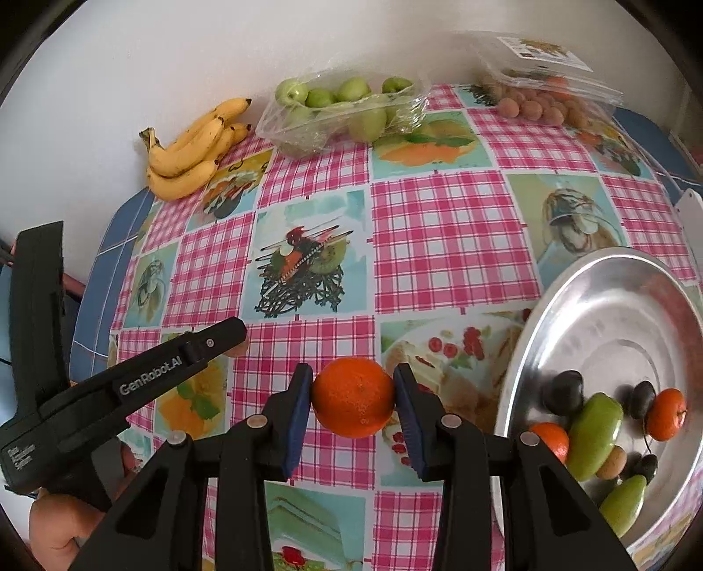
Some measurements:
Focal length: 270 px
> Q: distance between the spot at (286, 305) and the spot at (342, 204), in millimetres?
Looks like 102 mm.
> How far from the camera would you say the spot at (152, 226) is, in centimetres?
Roughly 35.1 cm from the viewpoint.
